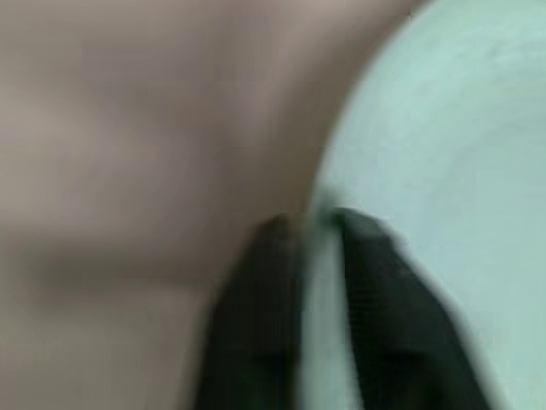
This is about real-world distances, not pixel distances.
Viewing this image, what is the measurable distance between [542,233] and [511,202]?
1.4 centimetres

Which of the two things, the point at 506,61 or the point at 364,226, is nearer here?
the point at 364,226

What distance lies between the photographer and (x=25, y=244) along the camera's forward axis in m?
0.098

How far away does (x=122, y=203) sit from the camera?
10.6cm

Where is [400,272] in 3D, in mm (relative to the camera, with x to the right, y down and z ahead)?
(23, 12, 72)

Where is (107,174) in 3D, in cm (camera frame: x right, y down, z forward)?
(-4.3, -0.8, 10.5)

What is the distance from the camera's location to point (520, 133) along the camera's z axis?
124 mm

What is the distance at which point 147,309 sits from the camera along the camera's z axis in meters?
0.103

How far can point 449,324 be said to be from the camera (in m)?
0.066

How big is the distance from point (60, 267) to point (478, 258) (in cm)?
11.2

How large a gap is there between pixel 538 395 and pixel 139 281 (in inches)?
4.62

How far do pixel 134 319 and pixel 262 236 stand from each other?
0.044 meters

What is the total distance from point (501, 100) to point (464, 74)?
0.016 meters

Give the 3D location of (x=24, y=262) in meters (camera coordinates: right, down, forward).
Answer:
(-0.060, 0.014, 0.097)

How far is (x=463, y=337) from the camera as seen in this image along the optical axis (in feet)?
0.217

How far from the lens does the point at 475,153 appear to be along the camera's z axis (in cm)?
11.8

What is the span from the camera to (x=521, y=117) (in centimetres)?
12.4

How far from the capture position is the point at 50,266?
0.099 m

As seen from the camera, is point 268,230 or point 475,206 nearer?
point 268,230

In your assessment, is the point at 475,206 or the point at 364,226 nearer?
the point at 364,226
